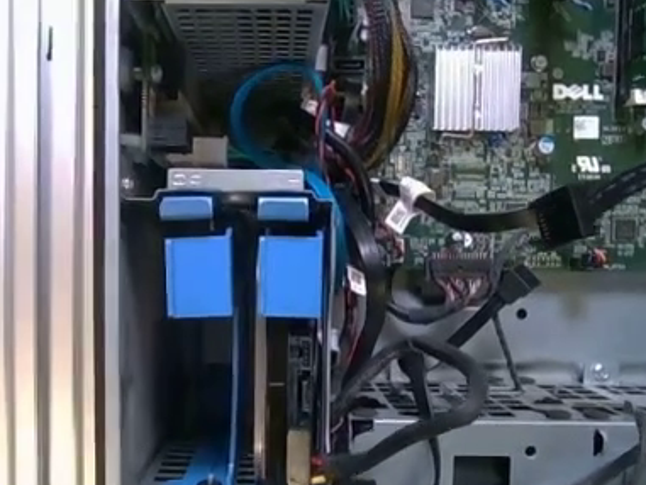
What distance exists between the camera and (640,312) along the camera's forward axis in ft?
1.239

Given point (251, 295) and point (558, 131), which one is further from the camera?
point (558, 131)

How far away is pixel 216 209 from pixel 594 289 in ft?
0.798

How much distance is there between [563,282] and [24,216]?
29.8cm

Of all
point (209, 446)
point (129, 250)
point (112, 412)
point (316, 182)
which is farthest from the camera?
point (209, 446)

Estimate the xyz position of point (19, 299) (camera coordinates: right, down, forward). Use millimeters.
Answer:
(-170, 31, 359)

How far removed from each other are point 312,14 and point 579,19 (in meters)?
0.201

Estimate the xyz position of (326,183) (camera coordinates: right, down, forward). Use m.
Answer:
(0.001, -0.023, 0.269)

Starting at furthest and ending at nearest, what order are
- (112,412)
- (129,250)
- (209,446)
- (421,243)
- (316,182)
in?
1. (421,243)
2. (209,446)
3. (316,182)
4. (129,250)
5. (112,412)

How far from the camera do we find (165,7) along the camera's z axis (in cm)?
21.0

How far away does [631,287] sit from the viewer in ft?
1.237

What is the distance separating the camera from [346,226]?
259 millimetres

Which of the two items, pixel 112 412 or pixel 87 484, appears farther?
pixel 87 484

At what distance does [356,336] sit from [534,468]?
3.70 inches

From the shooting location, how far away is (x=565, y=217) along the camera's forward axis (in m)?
0.352

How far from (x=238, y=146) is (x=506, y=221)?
0.153m

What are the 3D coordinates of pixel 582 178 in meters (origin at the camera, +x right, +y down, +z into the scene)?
(0.134, -0.032, 0.364)

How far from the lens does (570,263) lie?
1.183ft

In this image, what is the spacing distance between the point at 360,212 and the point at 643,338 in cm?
20.7

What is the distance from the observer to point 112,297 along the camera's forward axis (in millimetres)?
200

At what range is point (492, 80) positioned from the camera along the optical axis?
0.353 metres

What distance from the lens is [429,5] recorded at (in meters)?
0.358

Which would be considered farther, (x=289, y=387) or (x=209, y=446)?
(x=209, y=446)
